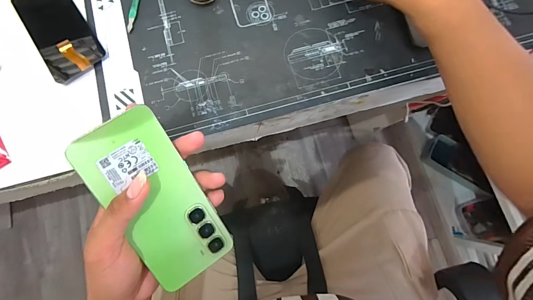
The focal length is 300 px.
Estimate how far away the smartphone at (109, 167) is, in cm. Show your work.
Edge pixels: (100, 125), (205, 270)
True size across the view ≈ 15.7 cm
Size in the image = √((205 − 100)² + (270 − 125)²) = 179 px
Distance = focal length × true size / size in the image = 300 × 15.7 / 179 = 26.3 cm
